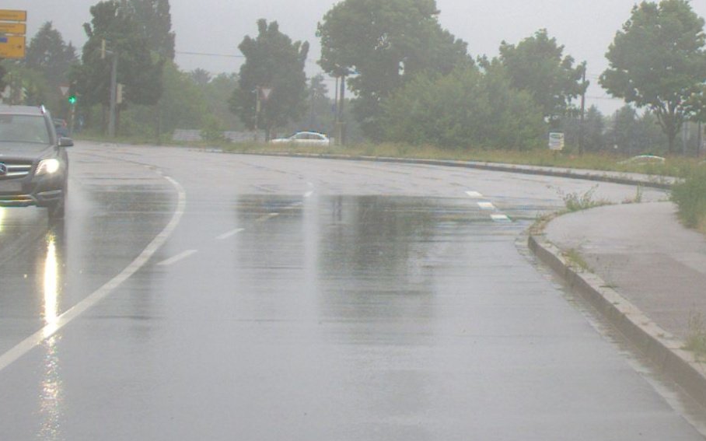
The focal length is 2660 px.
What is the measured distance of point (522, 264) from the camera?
39187 mm

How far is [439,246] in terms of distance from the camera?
39392 mm

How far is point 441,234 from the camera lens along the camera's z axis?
39.4 meters

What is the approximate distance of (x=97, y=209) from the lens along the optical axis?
41.6 meters

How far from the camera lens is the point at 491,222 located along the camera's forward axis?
3945 cm

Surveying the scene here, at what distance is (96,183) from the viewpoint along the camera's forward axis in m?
39.5
